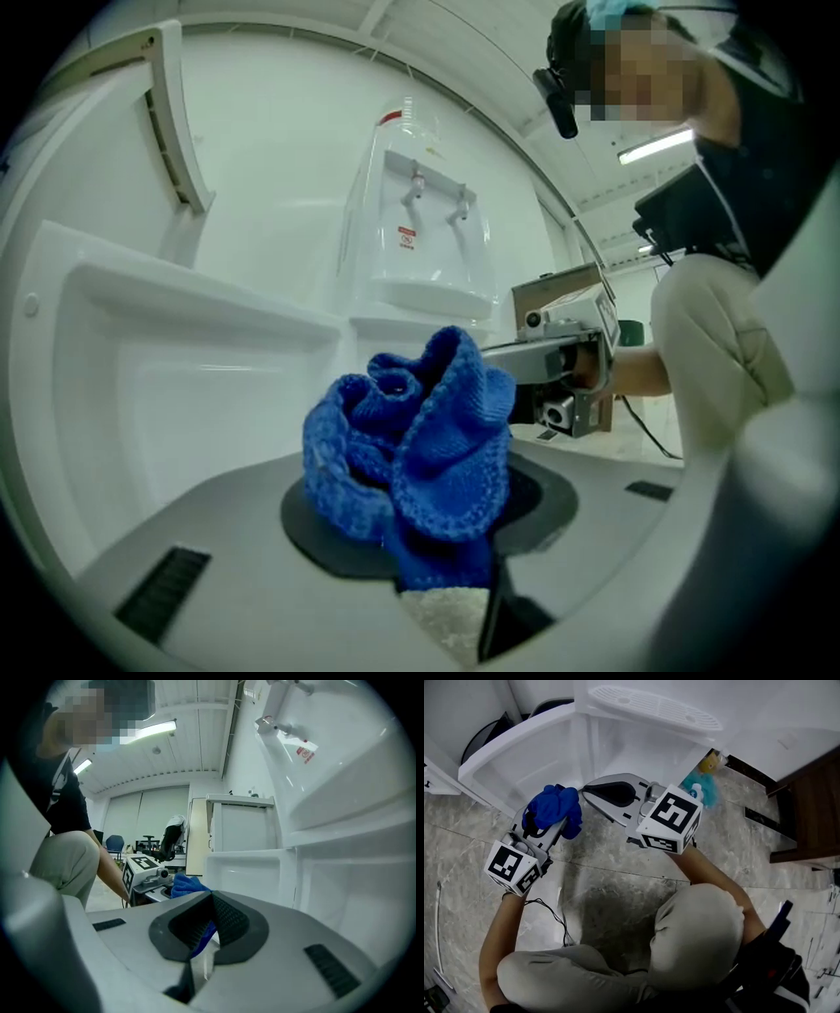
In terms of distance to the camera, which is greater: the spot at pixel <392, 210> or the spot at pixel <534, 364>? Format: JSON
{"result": "spot at pixel <392, 210>"}
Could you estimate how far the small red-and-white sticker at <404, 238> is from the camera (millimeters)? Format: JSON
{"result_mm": 329}
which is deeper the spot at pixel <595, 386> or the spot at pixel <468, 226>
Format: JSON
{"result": "spot at pixel <468, 226>"}
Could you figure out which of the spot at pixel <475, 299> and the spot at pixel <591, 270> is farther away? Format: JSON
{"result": "spot at pixel <591, 270>"}
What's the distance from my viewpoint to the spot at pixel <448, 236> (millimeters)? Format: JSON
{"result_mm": 387}
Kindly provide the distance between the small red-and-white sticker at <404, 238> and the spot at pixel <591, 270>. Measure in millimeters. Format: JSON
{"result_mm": 874}
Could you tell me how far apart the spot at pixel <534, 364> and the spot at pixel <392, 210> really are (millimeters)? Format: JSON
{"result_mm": 340}
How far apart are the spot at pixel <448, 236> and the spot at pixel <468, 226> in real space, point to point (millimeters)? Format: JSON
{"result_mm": 82}
